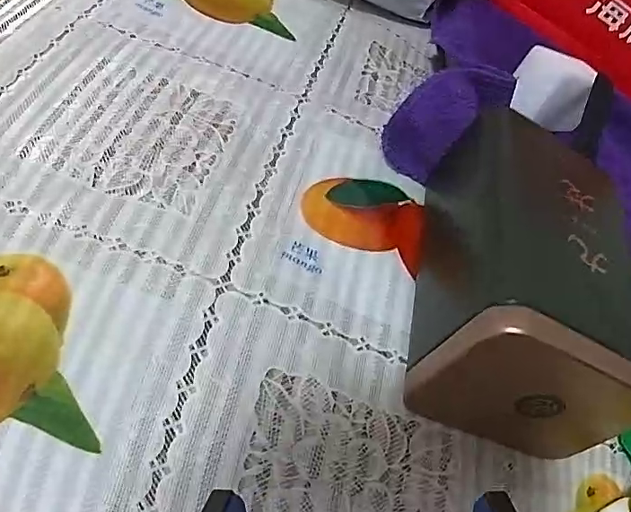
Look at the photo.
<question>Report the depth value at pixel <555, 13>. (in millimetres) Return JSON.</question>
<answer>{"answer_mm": 375}</answer>
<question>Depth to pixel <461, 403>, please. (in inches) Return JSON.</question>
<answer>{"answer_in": 7}</answer>
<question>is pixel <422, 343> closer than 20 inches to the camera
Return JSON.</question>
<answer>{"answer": true}</answer>
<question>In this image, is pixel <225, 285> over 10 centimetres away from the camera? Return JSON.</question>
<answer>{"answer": true}</answer>
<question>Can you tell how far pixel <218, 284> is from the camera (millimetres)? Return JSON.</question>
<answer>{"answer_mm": 190}</answer>
